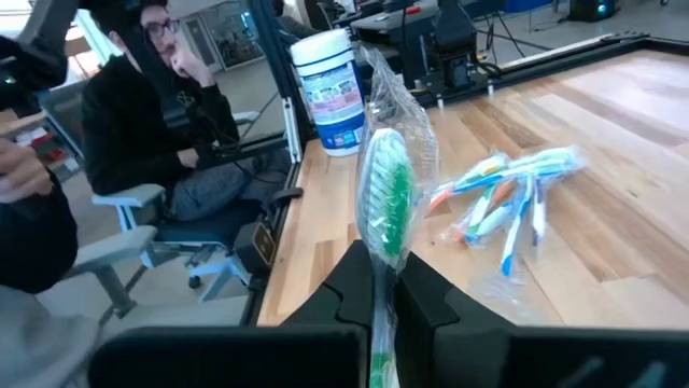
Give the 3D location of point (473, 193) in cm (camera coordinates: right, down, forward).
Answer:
(16.5, -0.4, 45.0)

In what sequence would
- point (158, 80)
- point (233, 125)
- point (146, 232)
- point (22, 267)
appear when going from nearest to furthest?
point (22, 267)
point (158, 80)
point (146, 232)
point (233, 125)

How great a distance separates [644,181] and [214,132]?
803 millimetres

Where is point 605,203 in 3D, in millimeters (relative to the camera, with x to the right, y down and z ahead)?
(278, 7, 369)

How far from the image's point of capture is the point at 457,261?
0.359m

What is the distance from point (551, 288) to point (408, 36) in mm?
1014

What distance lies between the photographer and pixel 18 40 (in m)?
0.462

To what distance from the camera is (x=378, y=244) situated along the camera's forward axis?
0.086m

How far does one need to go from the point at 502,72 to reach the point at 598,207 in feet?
1.692

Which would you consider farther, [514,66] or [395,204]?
[514,66]

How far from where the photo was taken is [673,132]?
444 mm

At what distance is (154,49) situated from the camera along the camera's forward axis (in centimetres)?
69.0

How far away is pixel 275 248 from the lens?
461 mm

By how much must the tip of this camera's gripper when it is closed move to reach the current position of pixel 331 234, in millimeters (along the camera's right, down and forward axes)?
(-29, 32, 358)

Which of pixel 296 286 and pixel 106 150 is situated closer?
pixel 296 286

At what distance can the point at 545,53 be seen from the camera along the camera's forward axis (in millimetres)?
848

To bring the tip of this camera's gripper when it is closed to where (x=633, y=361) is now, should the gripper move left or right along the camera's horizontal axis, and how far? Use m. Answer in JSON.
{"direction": "right", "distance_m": 0.019}

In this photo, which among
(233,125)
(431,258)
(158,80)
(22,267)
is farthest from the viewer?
(233,125)

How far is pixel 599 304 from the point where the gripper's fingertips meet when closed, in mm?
262

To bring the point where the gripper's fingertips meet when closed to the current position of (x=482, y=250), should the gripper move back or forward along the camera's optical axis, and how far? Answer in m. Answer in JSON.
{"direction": "forward", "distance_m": 0.253}

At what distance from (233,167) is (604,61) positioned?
3.739 feet

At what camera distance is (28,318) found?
60.1cm

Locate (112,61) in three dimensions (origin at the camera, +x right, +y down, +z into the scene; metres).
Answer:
(-0.765, -0.442, 1.139)

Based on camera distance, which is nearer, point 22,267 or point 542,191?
point 542,191

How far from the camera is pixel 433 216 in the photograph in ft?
1.433

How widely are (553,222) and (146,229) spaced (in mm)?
804

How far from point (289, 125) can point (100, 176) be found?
76.0cm
